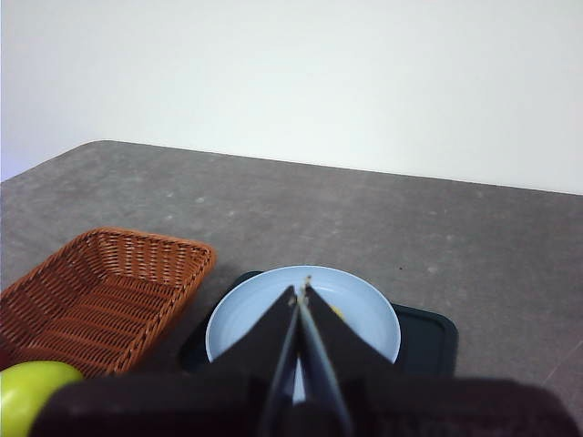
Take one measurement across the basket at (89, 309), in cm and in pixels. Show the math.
Real size ≈ 18.8 cm
Opposite edges: (8, 287), (179, 314)
Size in the image = √((179 - 8)² + (314 - 287)²) = 173 px
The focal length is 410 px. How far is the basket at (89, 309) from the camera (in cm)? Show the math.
Depth = focal length × real size / size in the image = 410 × 18.8 / 173 = 44.6 cm
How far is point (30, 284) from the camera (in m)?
0.451
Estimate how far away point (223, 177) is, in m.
0.798
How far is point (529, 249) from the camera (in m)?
0.567
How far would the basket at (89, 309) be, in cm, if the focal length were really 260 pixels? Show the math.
Depth = focal length × real size / size in the image = 260 × 18.8 / 173 = 28.3 cm
